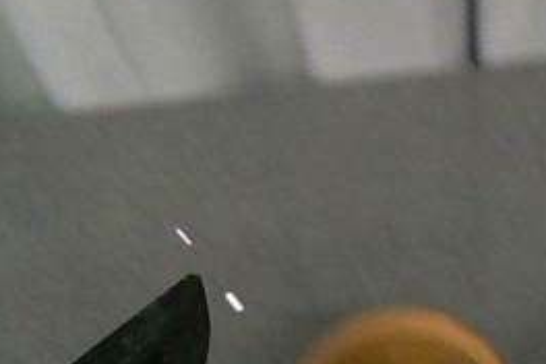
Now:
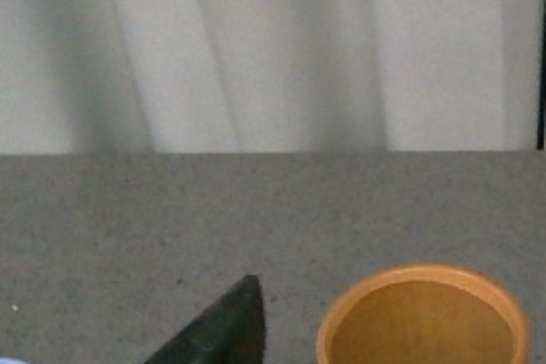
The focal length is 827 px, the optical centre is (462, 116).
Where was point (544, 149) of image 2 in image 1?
[479, 65]
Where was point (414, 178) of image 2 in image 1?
[344, 115]
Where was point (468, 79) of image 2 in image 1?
[390, 2]
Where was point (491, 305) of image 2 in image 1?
[465, 347]
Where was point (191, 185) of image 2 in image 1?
[100, 149]
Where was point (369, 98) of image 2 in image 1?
[281, 24]
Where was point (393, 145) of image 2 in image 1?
[315, 73]
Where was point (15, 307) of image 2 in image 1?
out of view
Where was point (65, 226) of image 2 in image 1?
out of view
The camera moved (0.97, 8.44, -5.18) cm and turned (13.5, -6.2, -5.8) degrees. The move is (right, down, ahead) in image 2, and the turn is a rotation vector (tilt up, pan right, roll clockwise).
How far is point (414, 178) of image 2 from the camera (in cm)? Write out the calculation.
Match in image 1: (344, 115)
Lens distortion: small
With the camera's turn undone = (344, 115) rotated by (-13.5, 6.2, 5.8) degrees = (423, 305)
Parallax in y = 305 - 178 = 127 px
Pixels from centre = 305 - 116 = 189 px
Depth = (focal length · move down - pixels from centre · move ahead) / parallax = (827 · 8.44 - 189 · (-5.18)) / 127 = (6979.88 - (-979.02)) / 127 = 7958.9 / 127 = 62.7 cm
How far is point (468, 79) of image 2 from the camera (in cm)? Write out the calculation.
Match in image 1: (390, 2)
Lens distortion: small
With the camera's turn undone = (390, 2) rotated by (-13.5, 6.2, 5.8) degrees = (482, 196)
Parallax in y = 196 - 79 = 117 px
Pixels from centre = 196 - 116 = 80 px
Depth = (focal length · move down - pixels from centre · move ahead) / parallax = (827 · 8.44 - 80 · (-5.18)) / 117 = (6979.88 - (-414.4)) / 117 = 7394.28 / 117 = 63.2 cm
